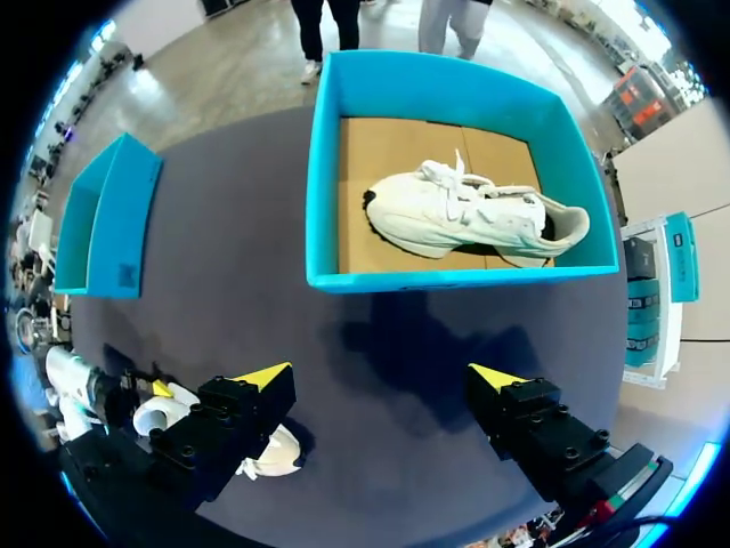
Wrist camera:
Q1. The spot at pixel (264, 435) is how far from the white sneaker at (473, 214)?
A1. 25.4 cm

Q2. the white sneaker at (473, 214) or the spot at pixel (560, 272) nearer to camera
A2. The spot at pixel (560, 272)

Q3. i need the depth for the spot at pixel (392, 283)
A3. 17.9 cm

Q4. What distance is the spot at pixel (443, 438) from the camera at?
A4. 30.2 cm

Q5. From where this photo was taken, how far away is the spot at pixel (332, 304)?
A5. 31.0 cm

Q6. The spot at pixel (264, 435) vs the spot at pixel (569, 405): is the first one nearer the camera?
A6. Yep

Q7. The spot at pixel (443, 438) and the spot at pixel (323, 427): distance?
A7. 18.1 cm

